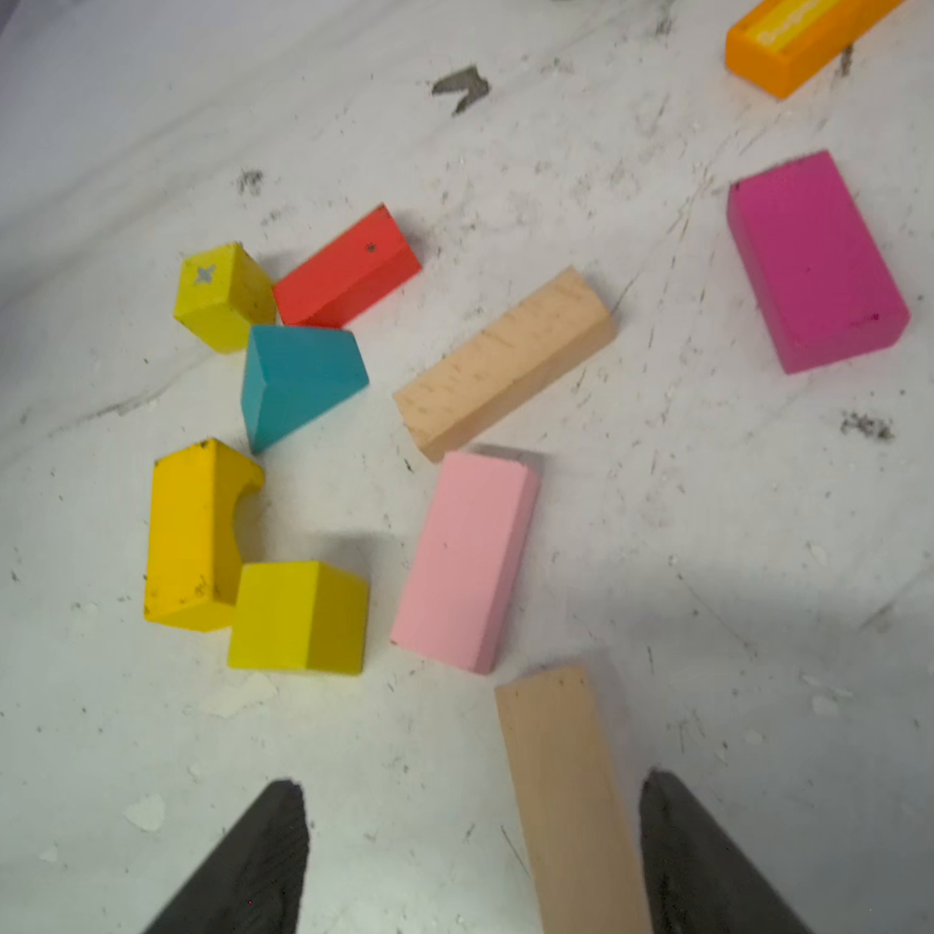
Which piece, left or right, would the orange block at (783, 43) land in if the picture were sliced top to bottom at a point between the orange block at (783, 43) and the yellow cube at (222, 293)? right
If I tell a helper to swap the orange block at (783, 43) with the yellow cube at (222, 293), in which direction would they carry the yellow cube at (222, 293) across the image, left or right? right
